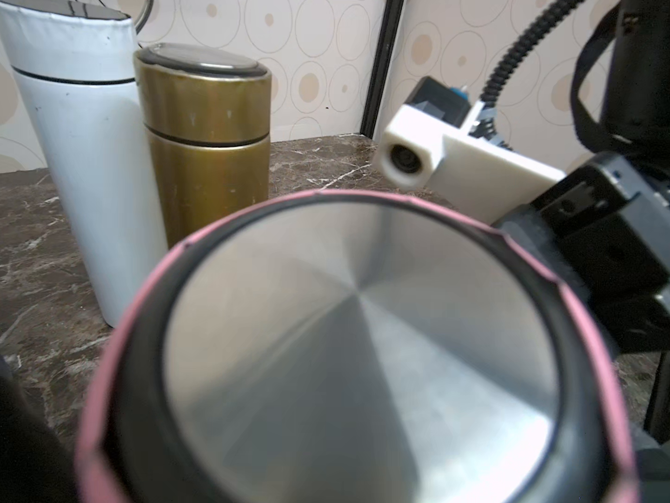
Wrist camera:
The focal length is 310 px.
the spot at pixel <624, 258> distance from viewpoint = 112 mm
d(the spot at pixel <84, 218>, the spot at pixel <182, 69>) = 144 mm
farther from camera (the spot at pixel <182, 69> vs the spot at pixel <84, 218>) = the spot at pixel <84, 218>
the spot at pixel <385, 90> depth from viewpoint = 850 mm
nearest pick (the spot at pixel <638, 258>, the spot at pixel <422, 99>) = the spot at pixel <638, 258>
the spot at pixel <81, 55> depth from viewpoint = 167 mm
